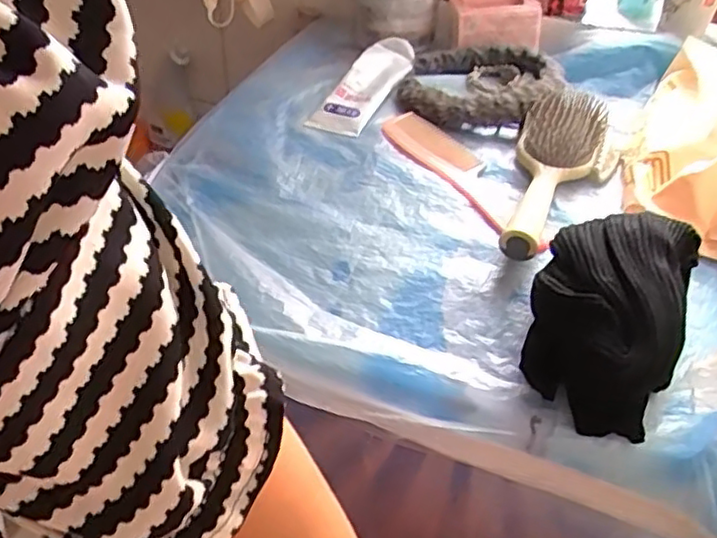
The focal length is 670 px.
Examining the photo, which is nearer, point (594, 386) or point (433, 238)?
point (594, 386)

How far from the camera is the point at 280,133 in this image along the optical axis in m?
0.664

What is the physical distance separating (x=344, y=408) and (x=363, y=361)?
3.7cm

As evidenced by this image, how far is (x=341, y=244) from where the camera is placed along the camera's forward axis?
551mm

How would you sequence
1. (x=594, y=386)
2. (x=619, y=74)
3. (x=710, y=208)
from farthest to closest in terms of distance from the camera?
(x=619, y=74)
(x=710, y=208)
(x=594, y=386)

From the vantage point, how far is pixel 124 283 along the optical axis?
0.643ft

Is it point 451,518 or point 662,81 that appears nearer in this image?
point 451,518

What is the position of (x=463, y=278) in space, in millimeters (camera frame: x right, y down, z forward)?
(82, 7, 521)

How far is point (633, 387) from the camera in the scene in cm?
40.8

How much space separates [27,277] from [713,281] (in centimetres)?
49.2

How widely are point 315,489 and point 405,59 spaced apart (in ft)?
1.855

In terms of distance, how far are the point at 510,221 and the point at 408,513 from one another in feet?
0.820

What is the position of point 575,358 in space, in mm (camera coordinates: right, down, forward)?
(136, 56, 418)

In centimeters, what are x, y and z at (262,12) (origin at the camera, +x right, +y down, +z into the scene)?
(-12.0, -32.2, 84.0)

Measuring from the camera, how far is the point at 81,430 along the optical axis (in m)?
0.196

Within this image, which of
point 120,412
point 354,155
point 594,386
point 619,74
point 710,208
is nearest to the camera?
point 120,412

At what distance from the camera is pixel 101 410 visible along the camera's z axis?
0.651 ft

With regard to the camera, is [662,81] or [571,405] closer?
[571,405]

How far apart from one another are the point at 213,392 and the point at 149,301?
0.133ft

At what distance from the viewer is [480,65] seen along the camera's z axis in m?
0.725

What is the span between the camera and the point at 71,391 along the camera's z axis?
190mm

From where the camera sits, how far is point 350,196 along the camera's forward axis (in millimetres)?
584

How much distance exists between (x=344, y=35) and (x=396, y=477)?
55.3cm
